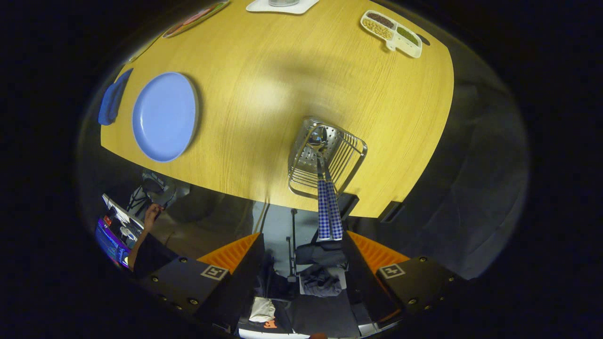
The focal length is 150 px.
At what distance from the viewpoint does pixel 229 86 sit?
7.53 inches

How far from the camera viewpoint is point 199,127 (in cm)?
22.2

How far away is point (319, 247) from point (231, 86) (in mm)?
1082

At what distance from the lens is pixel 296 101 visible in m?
0.222

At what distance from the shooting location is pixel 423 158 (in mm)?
305

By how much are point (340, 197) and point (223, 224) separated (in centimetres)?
37.6

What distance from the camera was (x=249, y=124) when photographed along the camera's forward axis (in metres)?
0.236

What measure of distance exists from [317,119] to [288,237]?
1430 millimetres

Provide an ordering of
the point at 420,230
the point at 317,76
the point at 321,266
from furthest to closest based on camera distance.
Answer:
the point at 321,266, the point at 420,230, the point at 317,76

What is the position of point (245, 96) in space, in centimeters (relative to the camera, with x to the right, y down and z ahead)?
(-9.7, -14.7, 20.7)

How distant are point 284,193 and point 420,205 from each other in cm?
65.5

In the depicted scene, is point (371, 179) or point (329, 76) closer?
point (329, 76)

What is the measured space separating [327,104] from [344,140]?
0.074 meters

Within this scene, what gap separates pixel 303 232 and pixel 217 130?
1365 mm

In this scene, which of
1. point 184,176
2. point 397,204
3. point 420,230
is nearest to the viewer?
point 184,176

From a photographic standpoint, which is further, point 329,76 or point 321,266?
point 321,266

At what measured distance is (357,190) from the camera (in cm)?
33.3

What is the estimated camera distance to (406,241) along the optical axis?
25.00 inches

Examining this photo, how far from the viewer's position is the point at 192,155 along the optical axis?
9.81 inches

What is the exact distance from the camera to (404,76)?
0.194 m

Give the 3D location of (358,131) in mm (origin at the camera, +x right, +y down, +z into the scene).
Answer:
(97, -92, 259)

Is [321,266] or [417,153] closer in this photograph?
[417,153]

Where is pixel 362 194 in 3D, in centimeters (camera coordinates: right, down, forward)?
(13.4, 5.2, 34.2)
